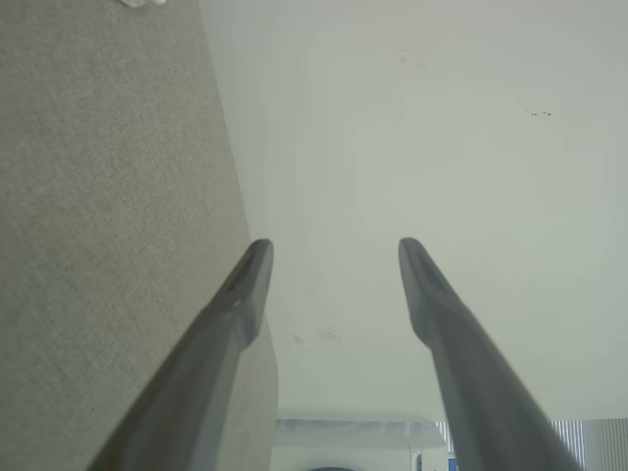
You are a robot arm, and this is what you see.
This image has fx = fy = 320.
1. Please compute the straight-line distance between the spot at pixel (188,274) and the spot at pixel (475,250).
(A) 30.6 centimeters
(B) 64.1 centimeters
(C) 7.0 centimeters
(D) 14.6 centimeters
(B)
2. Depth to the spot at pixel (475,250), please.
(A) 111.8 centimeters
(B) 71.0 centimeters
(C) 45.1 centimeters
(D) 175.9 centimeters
(B)
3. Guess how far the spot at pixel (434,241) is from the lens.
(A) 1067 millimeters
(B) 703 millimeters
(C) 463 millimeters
(B)
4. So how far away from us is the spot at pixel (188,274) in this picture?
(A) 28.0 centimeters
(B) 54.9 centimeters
(A)
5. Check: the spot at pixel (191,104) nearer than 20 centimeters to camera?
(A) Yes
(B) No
(B)
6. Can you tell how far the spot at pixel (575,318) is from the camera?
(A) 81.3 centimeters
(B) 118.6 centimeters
(A)
